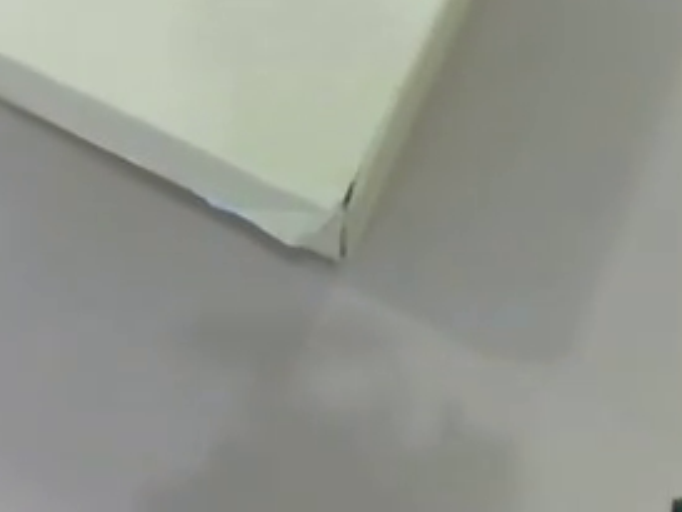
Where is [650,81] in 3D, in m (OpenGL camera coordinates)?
(0.152, 0.088, -0.424)

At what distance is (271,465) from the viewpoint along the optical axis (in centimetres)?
39.7

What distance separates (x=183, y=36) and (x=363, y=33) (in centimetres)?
6.0

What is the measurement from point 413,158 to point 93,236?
0.153 meters

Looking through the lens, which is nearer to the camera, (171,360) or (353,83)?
(353,83)

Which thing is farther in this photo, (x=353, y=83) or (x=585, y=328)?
(x=585, y=328)

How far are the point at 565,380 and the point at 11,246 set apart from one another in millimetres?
268

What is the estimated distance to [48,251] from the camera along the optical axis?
410mm

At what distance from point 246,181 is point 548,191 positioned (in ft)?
0.571

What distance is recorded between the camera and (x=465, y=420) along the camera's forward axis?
40.0 centimetres

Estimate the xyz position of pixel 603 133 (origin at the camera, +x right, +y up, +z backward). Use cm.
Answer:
(12.6, 6.0, -42.0)

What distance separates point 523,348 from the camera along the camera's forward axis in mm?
405

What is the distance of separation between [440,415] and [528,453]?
44 millimetres

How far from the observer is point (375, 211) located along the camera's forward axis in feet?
1.355

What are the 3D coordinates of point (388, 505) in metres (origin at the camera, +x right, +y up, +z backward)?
(0.021, -0.112, -0.394)

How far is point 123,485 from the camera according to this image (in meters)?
0.395

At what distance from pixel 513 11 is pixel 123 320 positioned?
0.239m

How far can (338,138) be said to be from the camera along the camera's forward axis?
0.288 meters

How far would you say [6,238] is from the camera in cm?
41.1

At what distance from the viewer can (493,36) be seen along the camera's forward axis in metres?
0.427

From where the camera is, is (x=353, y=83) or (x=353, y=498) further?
(x=353, y=498)
